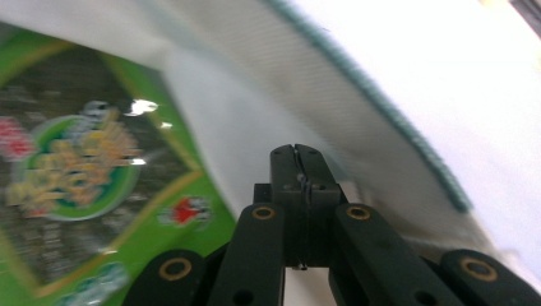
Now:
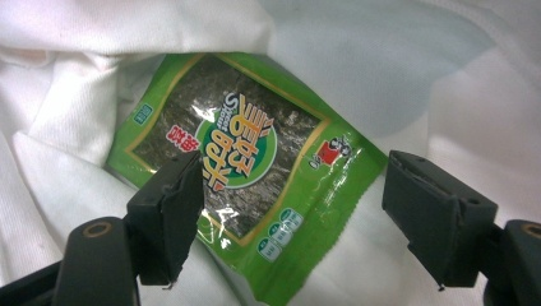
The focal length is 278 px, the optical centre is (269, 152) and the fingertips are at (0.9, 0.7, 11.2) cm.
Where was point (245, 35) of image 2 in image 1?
[135, 44]
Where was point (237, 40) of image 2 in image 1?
[124, 46]
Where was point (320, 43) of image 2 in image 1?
[216, 90]
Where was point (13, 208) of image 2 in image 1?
out of view
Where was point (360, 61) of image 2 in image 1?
[245, 129]
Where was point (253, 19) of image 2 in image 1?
[147, 32]
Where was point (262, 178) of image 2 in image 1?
[99, 217]
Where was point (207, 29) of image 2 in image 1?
[79, 19]
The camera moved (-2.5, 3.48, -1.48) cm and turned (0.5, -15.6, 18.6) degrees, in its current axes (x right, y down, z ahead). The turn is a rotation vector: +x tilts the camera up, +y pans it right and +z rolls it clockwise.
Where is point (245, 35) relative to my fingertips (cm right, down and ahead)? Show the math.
In image 1: (135, 44)
Lens distortion: small
Without the rotation = (135, 44) rotated by (-0.5, 15.6, -18.6) degrees = (195, 89)
Shift in y = 89 - 35 = 54 px
Pixels from centre = 89 - 152 = -63 px
Depth = (focal length × move down - pixels from centre × move ahead) / shift = (278 × 3.48 - (-63) × (-1.48)) / 54 = (967.44 - 93.24) / 54 = 874.2 / 54 = 16.2 cm
Right of the camera = (x - centre x) × depth / focal length = (245 - 269) × 16.2 / 278 = -1.4 cm
Down from the camera = (y - centre y) × depth / focal length = (35 - 152) × 16.2 / 278 = -6.8 cm
From the fingertips = (right, down, depth) - fingertips = (-1.4, -6.8, 16.2) - (0.9, 0.7, 11.2) = (-2.3, -7.5, 5.0) cm
Would closing now pinch that exact spot? no
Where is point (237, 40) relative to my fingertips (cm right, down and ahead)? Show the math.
In image 1: (124, 46)
Lens distortion: small
Without the rotation = (124, 46) rotated by (-0.5, 15.6, -18.6) degrees = (187, 95)
Shift in y = 95 - 40 = 55 px
Pixels from centre = 95 - 152 = -57 px
Depth = (focal length × move down - pixels from centre × move ahead) / shift = (278 × 3.48 - (-57) × (-1.48)) / 55 = (967.44 - 84.36) / 55 = 883.08 / 55 = 16.1 cm
Right of the camera = (x - centre x) × depth / focal length = (237 - 269) × 16.1 / 278 = -1.9 cm
Down from the camera = (y - centre y) × depth / focal length = (40 - 152) × 16.1 / 278 = -6.5 cm
From the fingertips = (right, down, depth) - fingertips = (-1.9, -6.5, 16.1) - (0.9, 0.7, 11.2) = (-2.8, -7.2, 4.9) cm
Would closing now pinch that exact spot? no
